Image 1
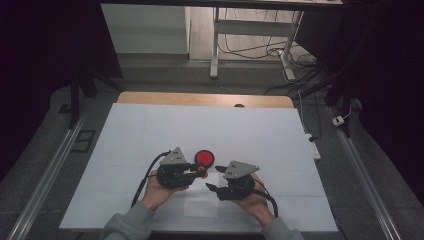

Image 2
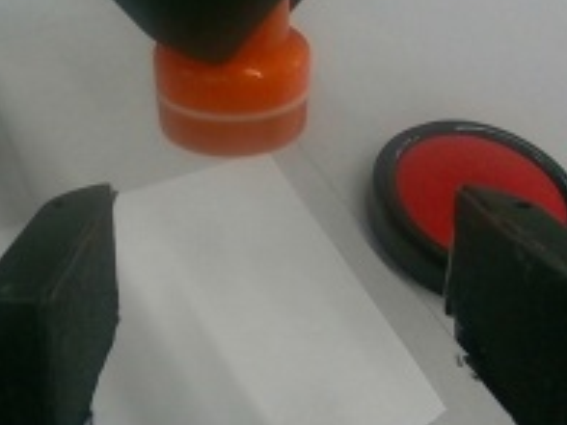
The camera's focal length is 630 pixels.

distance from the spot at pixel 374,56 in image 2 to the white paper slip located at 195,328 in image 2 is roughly 145 mm
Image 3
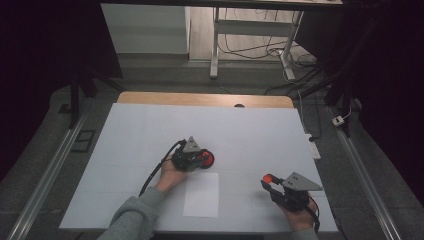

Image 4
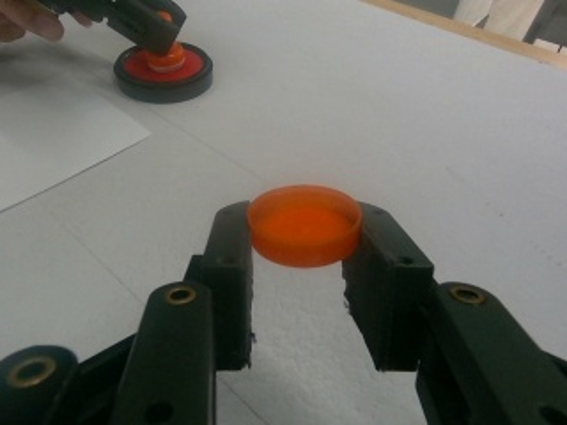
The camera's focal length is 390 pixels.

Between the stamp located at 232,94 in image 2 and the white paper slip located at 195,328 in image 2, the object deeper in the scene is the white paper slip.
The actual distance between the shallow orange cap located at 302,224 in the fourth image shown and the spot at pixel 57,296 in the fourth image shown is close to 115 mm.
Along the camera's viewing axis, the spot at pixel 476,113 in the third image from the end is 249 mm out.
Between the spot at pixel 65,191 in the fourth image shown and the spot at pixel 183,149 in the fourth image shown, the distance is 67 mm.
